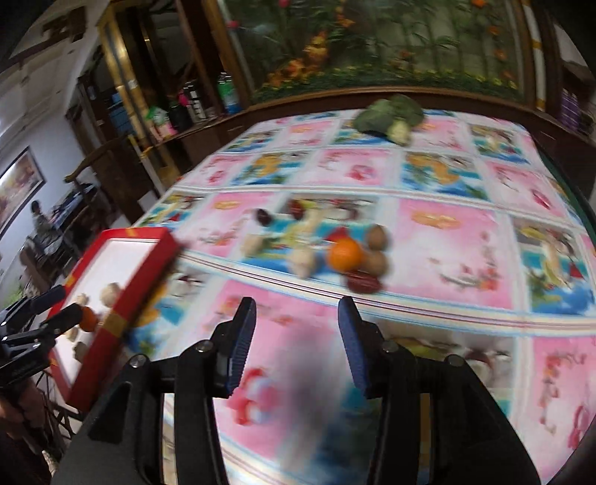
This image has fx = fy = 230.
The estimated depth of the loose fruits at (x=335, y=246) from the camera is 18.3 cm.
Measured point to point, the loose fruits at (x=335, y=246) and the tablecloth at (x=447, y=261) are 10.4 cm apart.
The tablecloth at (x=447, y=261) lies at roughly 17.1 cm from the camera.
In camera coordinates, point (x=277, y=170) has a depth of 37.8 cm.
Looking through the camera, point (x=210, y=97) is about 132.3 cm away.
